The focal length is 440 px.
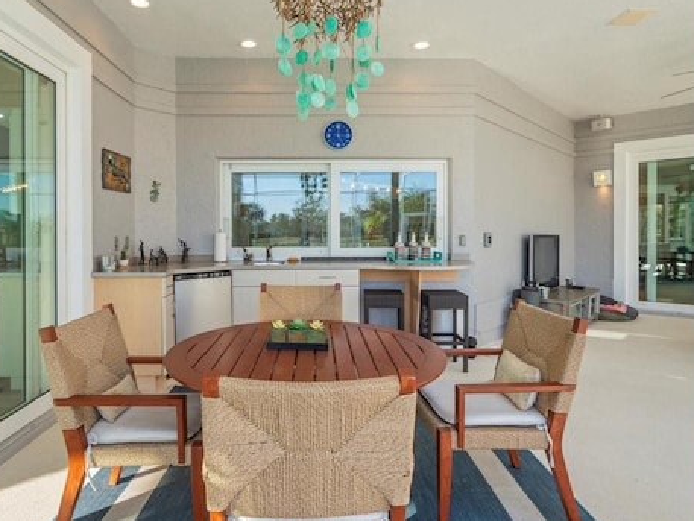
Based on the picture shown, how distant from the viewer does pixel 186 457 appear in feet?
5.42

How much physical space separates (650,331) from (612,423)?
3.31 meters

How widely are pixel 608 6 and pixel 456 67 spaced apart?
1.45 metres

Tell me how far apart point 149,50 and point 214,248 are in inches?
83.5

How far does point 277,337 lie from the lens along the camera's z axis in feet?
6.57

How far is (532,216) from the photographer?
6087 millimetres

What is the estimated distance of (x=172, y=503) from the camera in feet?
6.58

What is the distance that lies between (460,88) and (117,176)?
3624mm

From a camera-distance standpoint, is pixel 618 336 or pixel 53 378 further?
pixel 618 336

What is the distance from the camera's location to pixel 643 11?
12.3ft

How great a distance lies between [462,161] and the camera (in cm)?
486

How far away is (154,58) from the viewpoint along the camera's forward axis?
4.34 meters

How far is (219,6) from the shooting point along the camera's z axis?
3.51 metres

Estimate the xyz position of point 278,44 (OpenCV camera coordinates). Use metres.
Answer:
(-0.31, -0.96, 1.90)

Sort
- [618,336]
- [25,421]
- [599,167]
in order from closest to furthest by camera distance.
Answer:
[25,421] → [618,336] → [599,167]

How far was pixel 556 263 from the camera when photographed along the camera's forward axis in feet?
20.9

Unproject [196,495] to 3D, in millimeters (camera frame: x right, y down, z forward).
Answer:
(-567, 878, 1625)

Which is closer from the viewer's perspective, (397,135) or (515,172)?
(397,135)

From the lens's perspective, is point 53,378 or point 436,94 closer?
point 53,378

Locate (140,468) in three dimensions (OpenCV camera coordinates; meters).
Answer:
(-1.10, 1.10, 2.28)

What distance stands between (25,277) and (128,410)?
157cm

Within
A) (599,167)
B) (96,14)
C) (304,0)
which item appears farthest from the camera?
(599,167)

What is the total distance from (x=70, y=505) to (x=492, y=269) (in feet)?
15.3
